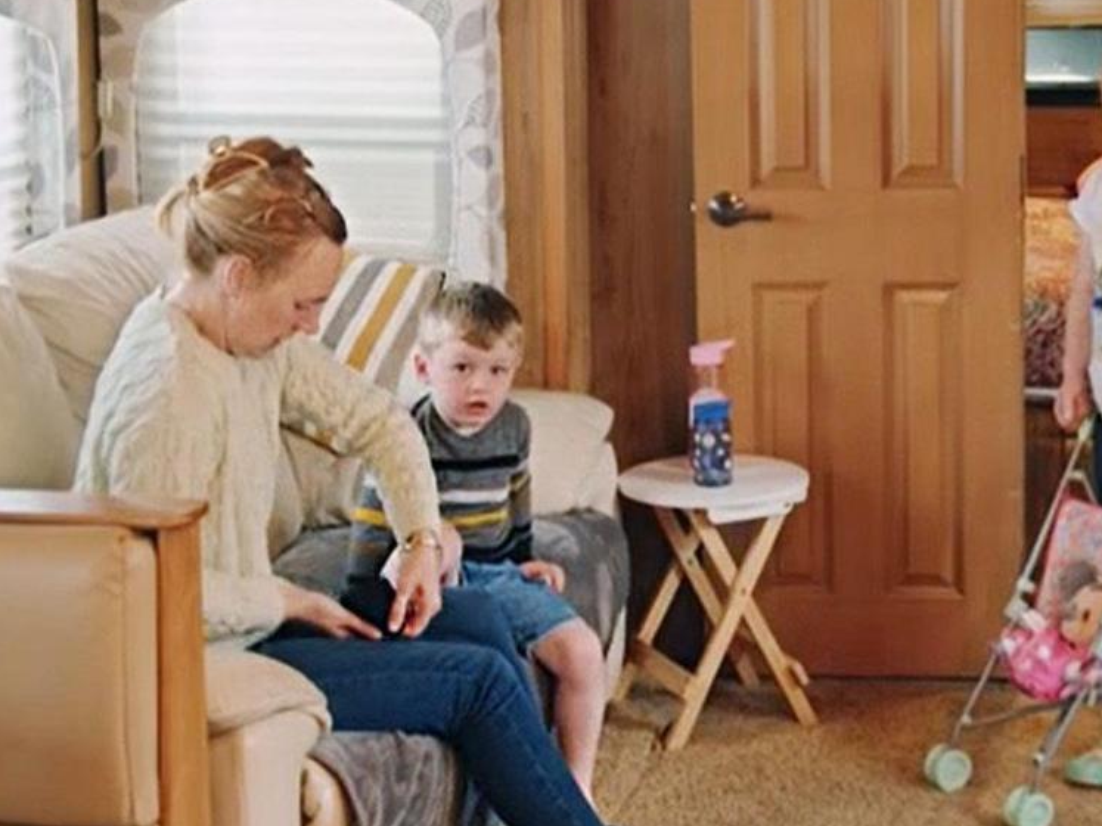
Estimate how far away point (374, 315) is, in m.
4.891
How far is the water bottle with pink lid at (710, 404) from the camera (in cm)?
505.5
